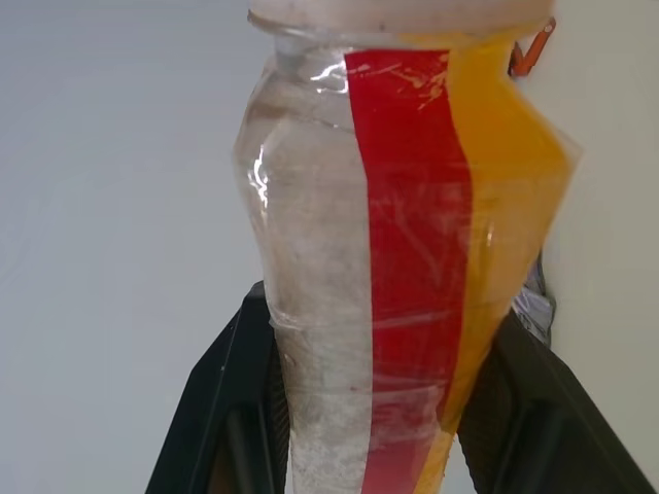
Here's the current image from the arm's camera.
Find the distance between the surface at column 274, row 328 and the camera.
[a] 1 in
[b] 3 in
[b]
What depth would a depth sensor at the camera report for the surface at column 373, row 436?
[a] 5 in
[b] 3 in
[b]
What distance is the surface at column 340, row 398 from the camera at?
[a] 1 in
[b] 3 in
[b]
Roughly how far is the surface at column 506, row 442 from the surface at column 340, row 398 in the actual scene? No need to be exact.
1 in.
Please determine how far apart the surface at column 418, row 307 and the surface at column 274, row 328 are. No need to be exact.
1 in.
